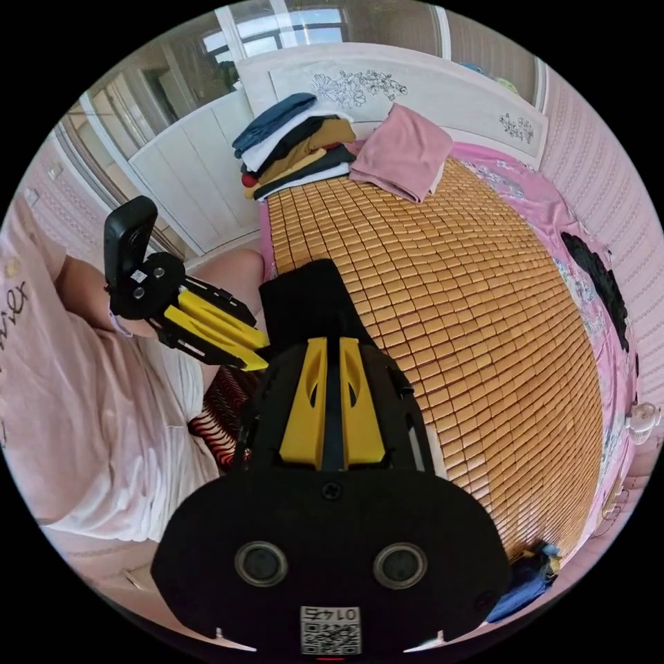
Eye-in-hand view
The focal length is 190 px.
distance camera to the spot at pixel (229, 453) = 315 millimeters.
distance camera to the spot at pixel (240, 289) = 371 millimeters.
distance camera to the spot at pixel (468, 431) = 261 millimeters.
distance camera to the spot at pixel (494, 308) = 317 millimeters.
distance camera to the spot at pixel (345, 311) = 329 millimeters.
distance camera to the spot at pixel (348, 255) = 383 millimeters.
